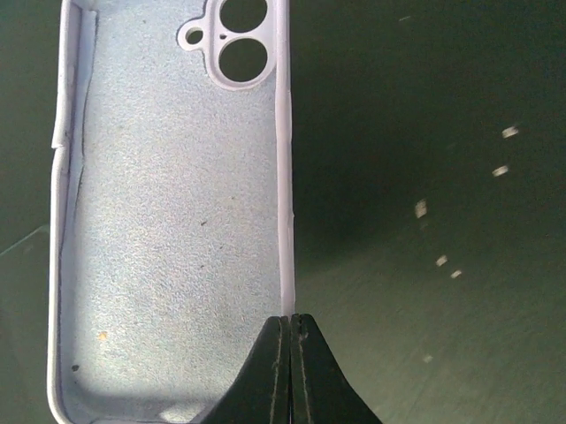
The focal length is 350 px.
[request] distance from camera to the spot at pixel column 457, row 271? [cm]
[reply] 13.0 cm.
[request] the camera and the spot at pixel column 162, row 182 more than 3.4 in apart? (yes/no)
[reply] Yes.
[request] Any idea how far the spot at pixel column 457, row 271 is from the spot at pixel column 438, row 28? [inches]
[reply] 3.7 in.
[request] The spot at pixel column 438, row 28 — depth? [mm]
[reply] 131 mm.
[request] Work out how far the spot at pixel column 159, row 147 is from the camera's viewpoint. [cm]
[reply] 16.5 cm.
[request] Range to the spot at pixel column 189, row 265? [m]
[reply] 0.157 m.
